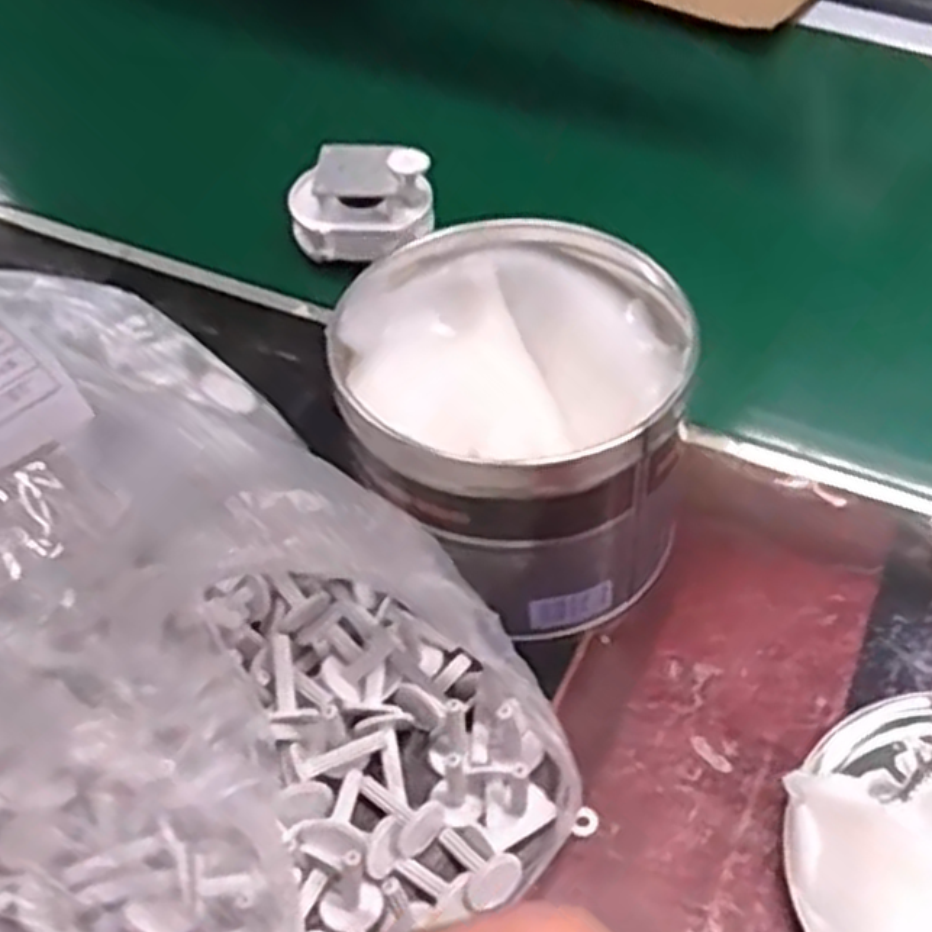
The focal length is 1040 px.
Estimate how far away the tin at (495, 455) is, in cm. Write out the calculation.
Endpoints: (517, 217), (520, 643)
Physical size ≈ 16.4 cm
Size in pixels = √((520 − 517)² + (643 − 217)²) = 426 px
Depth = focal length × physical size ÷ size in pixels = 1040 × 16.4 ÷ 426 = 40.0 cm
